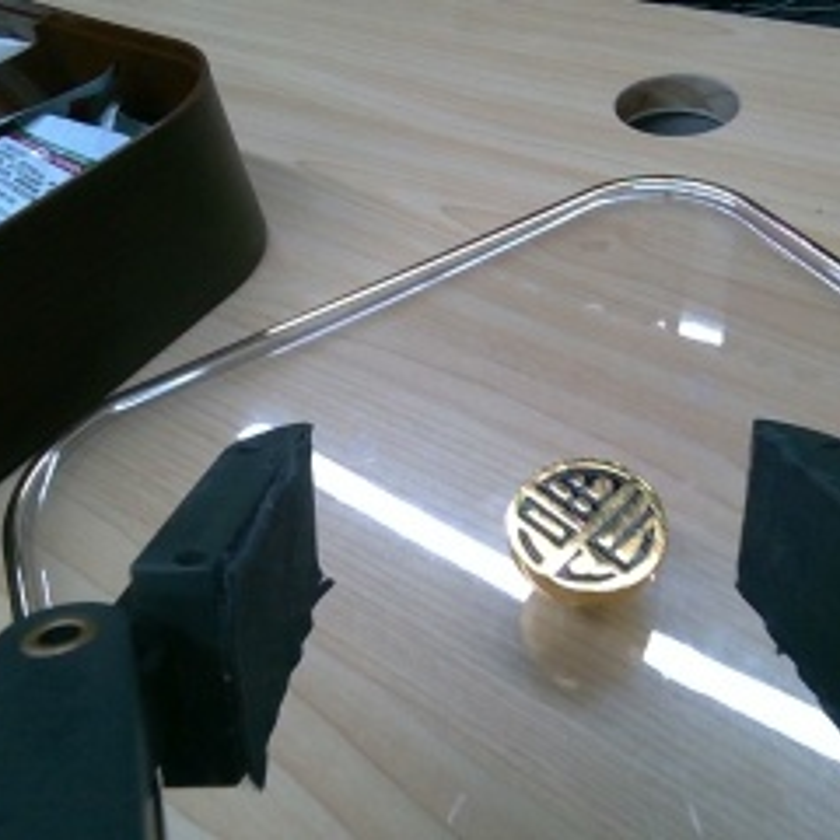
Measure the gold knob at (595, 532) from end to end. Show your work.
Physical span ≈ 3.2 cm
Edges: (509, 532), (666, 532)
Apparent span = 666 - 509 = 157 px
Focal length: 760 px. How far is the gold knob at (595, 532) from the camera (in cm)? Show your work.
Distance from the camera = focal length · physical span / apparent span = 760 · 3.2 / 157 = 15.5 cm
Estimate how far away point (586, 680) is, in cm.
16.8
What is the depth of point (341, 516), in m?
0.20
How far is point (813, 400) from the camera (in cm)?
21.0
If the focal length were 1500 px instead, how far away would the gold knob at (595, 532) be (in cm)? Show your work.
Distance from the camera = focal length · physical span / apparent span = 1500 · 3.2 / 157 = 30.6 cm
